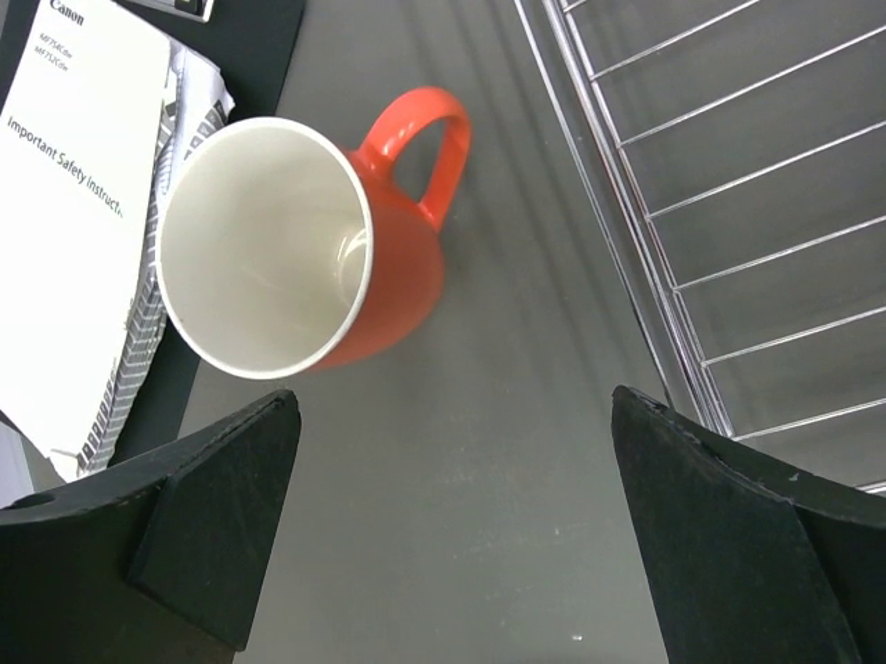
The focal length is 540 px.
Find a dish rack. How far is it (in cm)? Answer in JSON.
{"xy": [724, 123], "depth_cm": 21.9}
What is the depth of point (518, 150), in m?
0.245
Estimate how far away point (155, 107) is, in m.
0.273
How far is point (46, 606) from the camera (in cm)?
6.1
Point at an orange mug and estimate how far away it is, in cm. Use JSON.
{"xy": [299, 262], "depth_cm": 24.7}
